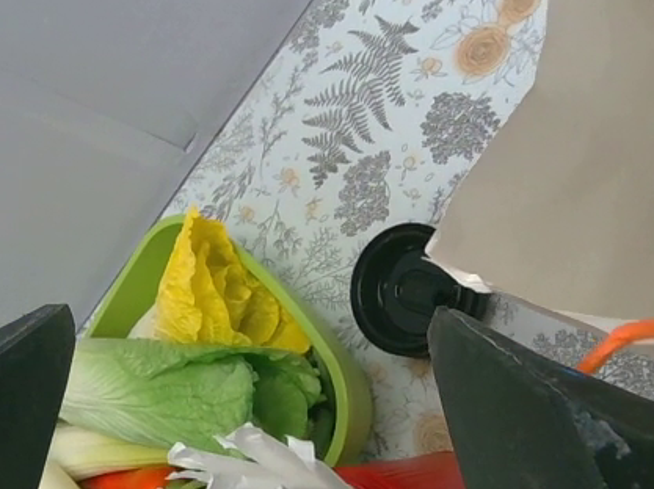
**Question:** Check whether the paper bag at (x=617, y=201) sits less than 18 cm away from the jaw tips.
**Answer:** Yes

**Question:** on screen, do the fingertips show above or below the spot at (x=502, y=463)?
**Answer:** Above

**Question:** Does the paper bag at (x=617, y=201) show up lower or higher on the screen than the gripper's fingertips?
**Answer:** Higher

